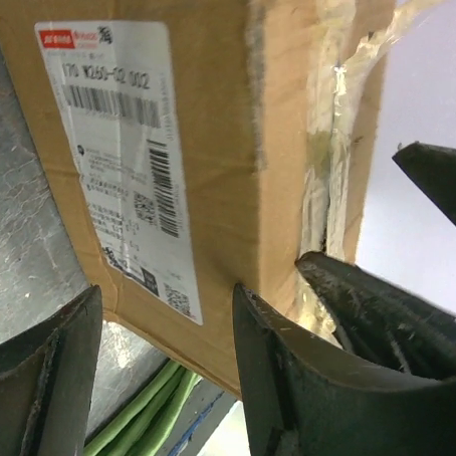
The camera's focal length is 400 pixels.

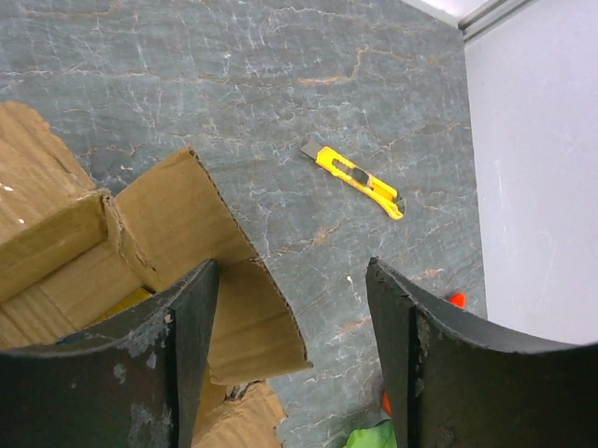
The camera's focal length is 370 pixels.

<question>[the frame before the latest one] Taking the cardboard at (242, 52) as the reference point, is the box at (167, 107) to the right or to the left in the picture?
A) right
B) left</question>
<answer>B</answer>
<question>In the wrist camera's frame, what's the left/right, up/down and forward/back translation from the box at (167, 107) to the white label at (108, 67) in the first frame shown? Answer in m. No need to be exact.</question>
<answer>0.02 m to the left, then 0.02 m up, then 0.01 m forward</answer>
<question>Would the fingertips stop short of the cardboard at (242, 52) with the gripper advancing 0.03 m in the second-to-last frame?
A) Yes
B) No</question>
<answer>B</answer>
